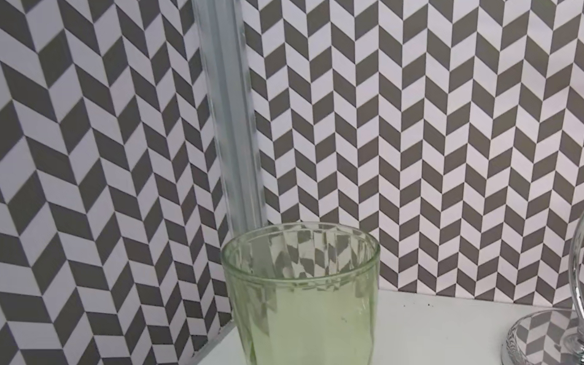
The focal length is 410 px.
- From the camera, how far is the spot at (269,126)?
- 20.8 inches.
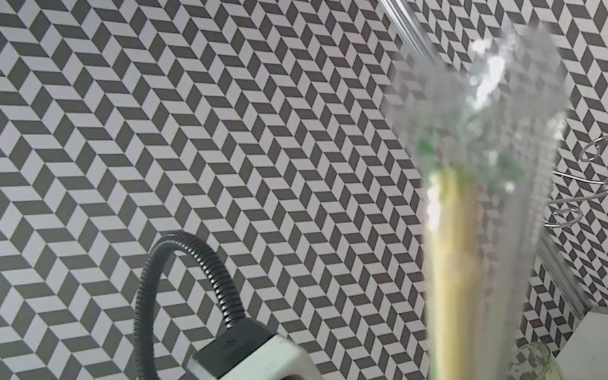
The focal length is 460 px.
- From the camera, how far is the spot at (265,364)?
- 7.2 inches.
